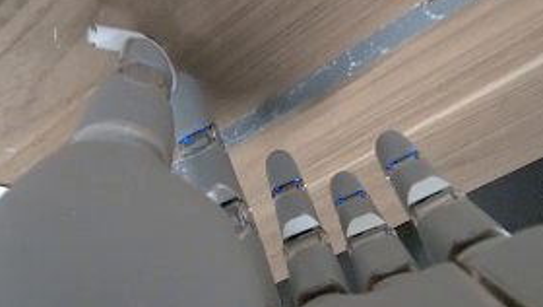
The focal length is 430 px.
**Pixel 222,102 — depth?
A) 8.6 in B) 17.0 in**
A)

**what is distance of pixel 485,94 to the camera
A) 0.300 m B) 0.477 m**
A)

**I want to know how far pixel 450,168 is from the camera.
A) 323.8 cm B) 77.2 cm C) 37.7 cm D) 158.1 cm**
C)

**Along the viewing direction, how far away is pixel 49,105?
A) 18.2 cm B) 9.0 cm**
A)

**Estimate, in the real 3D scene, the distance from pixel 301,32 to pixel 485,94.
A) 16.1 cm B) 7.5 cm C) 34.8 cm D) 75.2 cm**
A)

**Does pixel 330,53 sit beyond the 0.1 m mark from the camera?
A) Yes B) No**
A)

